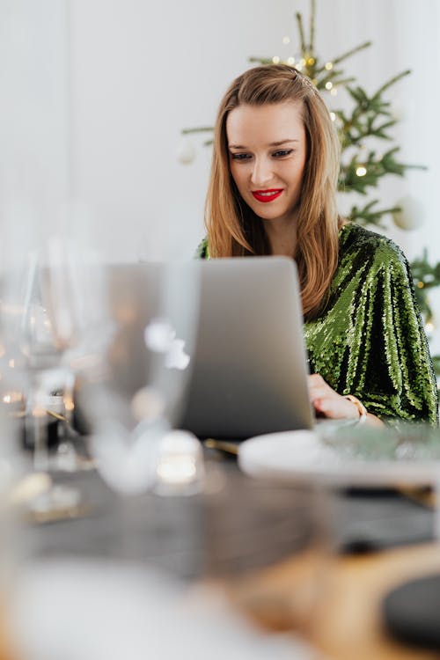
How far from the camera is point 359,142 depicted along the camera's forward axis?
2.96 meters

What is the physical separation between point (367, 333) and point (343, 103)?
221cm

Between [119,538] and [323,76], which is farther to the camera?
[323,76]

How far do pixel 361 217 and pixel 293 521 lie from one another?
237 centimetres

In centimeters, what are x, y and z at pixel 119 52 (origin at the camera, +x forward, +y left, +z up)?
(364, 46, 127)

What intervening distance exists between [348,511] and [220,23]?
11.3ft

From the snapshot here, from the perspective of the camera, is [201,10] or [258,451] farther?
[201,10]

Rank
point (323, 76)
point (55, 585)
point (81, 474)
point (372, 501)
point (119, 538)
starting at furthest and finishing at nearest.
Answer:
point (323, 76) > point (81, 474) > point (372, 501) > point (119, 538) > point (55, 585)

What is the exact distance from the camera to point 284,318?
2.98 ft

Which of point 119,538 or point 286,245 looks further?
point 286,245

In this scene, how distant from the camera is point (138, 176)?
3.65 metres

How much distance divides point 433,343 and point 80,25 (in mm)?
2099

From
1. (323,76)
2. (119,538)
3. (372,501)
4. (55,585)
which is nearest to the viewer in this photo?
(55,585)

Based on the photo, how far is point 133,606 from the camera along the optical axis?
30 centimetres

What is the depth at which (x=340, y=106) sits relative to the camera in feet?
11.7

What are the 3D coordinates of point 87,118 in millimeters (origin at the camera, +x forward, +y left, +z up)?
(3629, 602, 962)

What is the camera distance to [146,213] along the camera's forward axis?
3.64 metres

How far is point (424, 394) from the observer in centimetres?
149

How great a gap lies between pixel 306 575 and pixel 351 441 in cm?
37

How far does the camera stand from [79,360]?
2.69ft

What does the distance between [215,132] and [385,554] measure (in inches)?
54.4

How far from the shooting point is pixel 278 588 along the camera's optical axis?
30 centimetres

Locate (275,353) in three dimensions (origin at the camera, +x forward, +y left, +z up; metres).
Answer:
(0.91, -0.06, -0.03)
